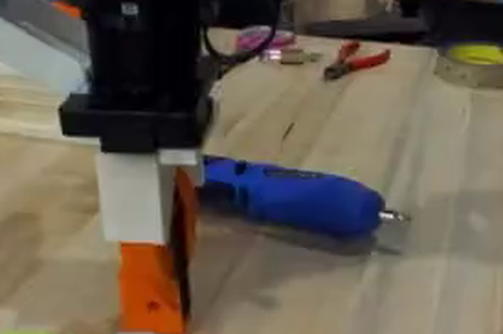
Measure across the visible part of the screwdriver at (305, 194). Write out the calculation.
True size: about 4.4 cm
Edges: (298, 228), (310, 172)
Apparent size = sqrt((310 - 298)^2 + (228 - 172)^2) = 57 px
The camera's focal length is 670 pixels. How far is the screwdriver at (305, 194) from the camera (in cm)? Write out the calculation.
Distance from the camera = focal length * true size / apparent size = 670 * 4.4 / 57 = 51.7 cm
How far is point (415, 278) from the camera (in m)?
0.477
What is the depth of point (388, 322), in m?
0.438
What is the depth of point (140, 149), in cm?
31.3
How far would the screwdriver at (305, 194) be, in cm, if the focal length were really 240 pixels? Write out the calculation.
Distance from the camera = focal length * true size / apparent size = 240 * 4.4 / 57 = 18.5 cm
